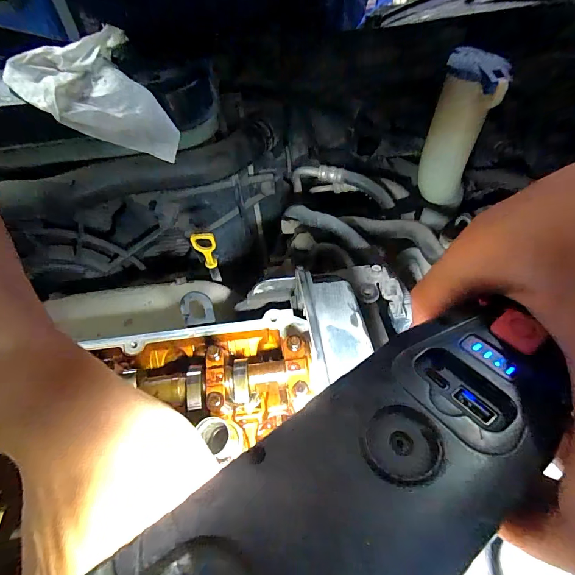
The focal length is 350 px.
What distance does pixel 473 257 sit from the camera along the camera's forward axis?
0.439 ft

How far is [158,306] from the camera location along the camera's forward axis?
429mm

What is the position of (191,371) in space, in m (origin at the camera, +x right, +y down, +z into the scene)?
(-0.082, 0.072, 0.295)

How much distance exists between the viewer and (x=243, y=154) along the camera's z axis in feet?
1.437

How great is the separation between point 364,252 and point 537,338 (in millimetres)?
289

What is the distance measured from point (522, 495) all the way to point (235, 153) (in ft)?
1.412

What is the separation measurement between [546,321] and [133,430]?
0.181 m

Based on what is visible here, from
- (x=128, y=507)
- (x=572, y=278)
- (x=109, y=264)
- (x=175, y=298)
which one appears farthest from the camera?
(x=109, y=264)

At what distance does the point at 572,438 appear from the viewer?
9.6 cm

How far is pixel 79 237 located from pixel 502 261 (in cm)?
55.0

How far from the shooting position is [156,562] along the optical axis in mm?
90

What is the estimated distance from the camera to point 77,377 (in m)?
0.174

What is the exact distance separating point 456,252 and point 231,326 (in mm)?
236

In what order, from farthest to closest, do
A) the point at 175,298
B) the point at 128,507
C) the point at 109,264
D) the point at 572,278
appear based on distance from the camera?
the point at 109,264
the point at 175,298
the point at 128,507
the point at 572,278

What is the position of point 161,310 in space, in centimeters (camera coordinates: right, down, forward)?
(-15.5, 2.8, 42.6)

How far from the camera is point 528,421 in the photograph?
0.106m

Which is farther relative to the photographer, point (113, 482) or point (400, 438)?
point (113, 482)

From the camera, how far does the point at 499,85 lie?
0.288 m

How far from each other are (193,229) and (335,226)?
25.4 centimetres

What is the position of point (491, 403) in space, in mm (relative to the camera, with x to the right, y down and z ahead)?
(66, 38, 112)

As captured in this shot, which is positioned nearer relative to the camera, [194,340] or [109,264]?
[194,340]

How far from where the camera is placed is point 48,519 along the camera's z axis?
14.8 cm
